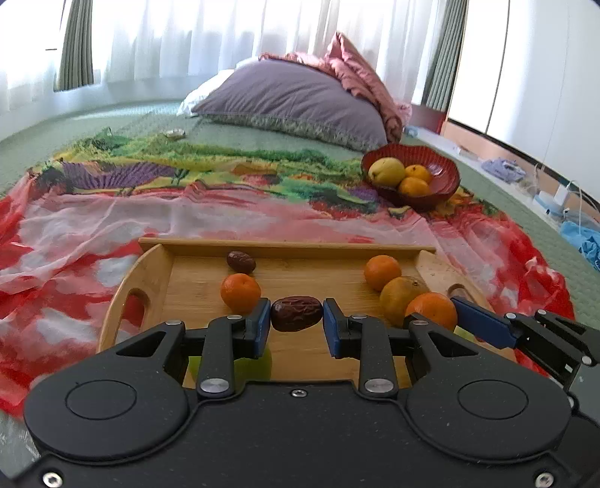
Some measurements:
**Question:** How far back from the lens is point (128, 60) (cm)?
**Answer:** 110.1 centimetres

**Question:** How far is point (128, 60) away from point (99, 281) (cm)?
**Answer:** 152.3 centimetres

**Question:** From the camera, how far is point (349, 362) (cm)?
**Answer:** 21.3 centimetres

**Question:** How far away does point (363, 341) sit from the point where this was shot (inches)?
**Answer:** 3.3 inches

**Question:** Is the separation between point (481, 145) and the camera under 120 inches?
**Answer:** Yes

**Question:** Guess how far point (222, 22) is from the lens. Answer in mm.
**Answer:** 1111 millimetres

